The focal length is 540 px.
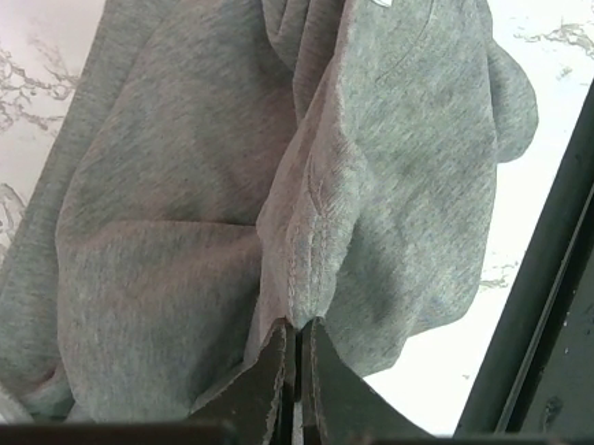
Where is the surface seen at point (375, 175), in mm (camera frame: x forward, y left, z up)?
(227, -33, 19)

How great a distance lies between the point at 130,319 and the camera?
0.22 metres

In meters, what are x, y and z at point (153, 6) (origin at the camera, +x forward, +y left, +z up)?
(0.265, 0.068, 0.103)

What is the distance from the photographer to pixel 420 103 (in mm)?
224

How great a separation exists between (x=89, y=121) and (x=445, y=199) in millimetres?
169

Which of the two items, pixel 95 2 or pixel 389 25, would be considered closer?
pixel 389 25

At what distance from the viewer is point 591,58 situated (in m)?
0.30

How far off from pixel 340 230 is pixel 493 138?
0.11 meters

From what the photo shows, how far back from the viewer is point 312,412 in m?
0.08

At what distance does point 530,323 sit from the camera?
11.58 inches

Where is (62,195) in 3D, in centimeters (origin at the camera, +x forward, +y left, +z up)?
(25.6, 11.1, 1.3)

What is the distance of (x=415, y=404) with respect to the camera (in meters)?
0.28

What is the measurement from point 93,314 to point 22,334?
5.5cm

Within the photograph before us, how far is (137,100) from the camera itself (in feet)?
0.84

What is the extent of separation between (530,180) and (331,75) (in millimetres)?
163

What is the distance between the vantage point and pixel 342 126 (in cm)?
17.1

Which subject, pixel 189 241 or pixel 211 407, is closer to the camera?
pixel 211 407

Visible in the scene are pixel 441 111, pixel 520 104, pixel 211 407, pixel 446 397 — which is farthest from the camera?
pixel 446 397

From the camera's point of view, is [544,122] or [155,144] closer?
[155,144]

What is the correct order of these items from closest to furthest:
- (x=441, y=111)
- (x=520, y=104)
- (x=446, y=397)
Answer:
(x=441, y=111), (x=520, y=104), (x=446, y=397)

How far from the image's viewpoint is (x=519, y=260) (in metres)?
0.29

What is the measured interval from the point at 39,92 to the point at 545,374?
0.30m

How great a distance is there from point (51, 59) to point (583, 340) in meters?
0.32
